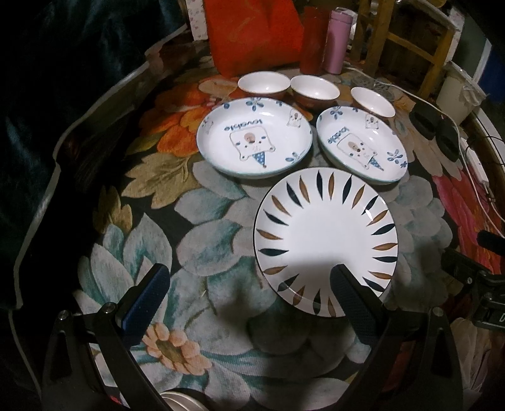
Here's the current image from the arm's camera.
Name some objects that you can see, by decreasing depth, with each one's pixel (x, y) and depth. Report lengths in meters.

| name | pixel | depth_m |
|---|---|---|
| small white bowl | [311, 91] | 0.369 |
| small white bowl | [272, 84] | 0.369 |
| small white bowl | [372, 101] | 0.349 |
| white bear print bowl | [251, 138] | 0.320 |
| white bear print bowl | [354, 139] | 0.319 |
| white patterned plate | [313, 221] | 0.256 |

